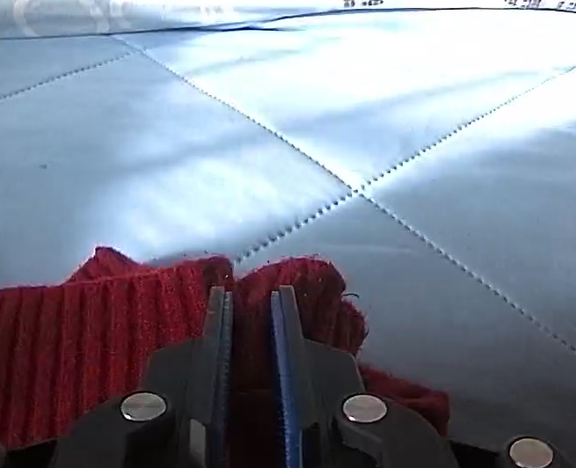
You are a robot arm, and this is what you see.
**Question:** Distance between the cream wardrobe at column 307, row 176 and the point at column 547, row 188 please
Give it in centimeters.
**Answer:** no cream wardrobe in view

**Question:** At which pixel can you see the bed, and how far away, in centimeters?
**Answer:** column 507, row 179, 31.2 centimetres

